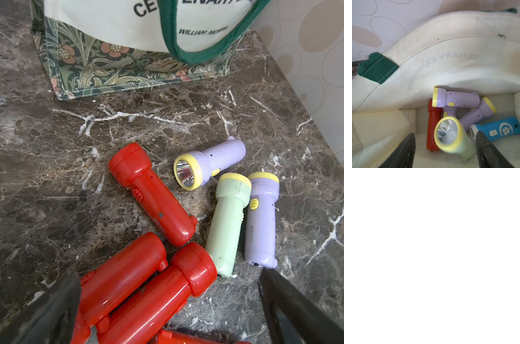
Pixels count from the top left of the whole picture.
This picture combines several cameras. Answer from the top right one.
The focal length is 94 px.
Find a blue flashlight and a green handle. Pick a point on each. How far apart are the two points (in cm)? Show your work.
Blue flashlight: at (500, 129), depth ≈ 22.1 cm
Green handle: at (377, 68), depth ≈ 12.5 cm
Offset in the image plane ≈ 25.1 cm
Depth offset = 22.1 - 12.5 = 9.6 cm
Distance = √(offset in the image plane² + depth offset²) = √(25.1² + 9.6²) = 26.9 cm
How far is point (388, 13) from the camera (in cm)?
24.5
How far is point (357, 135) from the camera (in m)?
0.131
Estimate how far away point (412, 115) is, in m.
0.280
